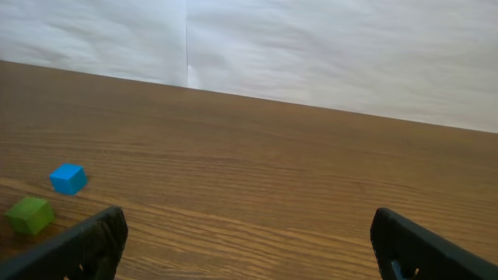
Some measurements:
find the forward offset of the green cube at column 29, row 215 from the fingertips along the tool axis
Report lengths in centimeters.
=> 11.3 cm
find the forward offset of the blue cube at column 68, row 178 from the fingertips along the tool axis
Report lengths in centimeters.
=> 17.5 cm
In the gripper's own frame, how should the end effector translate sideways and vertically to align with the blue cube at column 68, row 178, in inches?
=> 8.8 in left and 4.4 in down
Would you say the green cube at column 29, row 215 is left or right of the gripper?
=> Left
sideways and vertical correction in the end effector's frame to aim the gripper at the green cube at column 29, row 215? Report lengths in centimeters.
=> 22.4 cm left and 11.3 cm down
